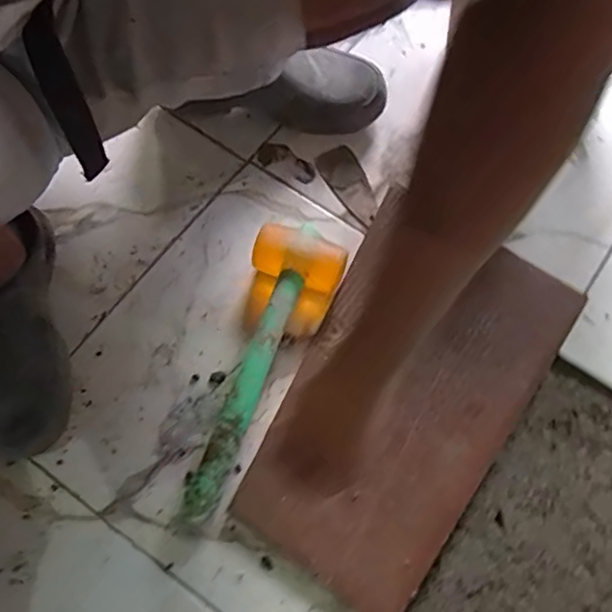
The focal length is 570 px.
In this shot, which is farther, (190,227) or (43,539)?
(190,227)

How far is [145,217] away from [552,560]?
1.807ft

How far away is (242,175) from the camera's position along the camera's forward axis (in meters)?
0.677

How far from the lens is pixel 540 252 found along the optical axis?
2.087 feet

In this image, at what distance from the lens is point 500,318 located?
59.0 cm

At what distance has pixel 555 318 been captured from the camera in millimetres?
601

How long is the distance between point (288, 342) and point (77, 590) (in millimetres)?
304

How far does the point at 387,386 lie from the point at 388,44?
53.9cm

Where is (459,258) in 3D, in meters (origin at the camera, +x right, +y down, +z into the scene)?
(0.079, -0.024, 0.295)

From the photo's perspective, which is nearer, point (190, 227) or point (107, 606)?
point (107, 606)

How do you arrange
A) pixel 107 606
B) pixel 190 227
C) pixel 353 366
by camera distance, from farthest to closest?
1. pixel 190 227
2. pixel 107 606
3. pixel 353 366

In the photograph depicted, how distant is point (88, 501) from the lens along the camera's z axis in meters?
0.524

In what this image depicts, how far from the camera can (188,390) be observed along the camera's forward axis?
0.569 meters

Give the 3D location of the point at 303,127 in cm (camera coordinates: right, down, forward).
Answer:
(-0.3, -22.0, 71.9)

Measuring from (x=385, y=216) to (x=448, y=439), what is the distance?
0.846 ft

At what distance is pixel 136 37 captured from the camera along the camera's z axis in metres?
0.403

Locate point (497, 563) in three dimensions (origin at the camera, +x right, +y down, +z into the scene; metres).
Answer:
(0.180, 0.242, 0.516)

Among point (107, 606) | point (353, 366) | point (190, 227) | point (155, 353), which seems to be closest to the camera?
point (353, 366)

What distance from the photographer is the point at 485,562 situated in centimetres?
51.7

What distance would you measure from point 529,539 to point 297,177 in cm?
46.1

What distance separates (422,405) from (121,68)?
391 mm

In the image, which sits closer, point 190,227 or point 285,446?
point 285,446

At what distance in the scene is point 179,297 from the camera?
60.9 cm
